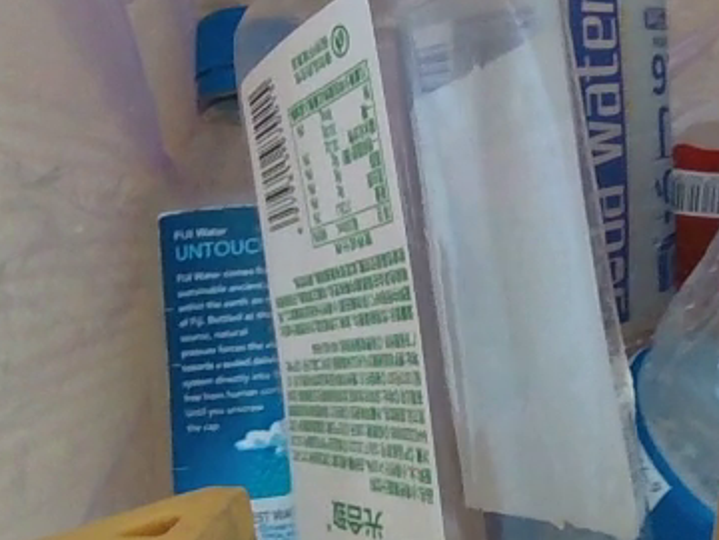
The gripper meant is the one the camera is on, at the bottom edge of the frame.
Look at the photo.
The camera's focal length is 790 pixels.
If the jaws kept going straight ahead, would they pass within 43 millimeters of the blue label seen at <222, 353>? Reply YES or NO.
NO.
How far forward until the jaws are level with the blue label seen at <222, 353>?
7.5 centimeters.
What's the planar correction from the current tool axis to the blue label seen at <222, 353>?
5.7 centimeters left and 2.7 centimeters down.
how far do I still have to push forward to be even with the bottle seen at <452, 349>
3.5 centimeters.
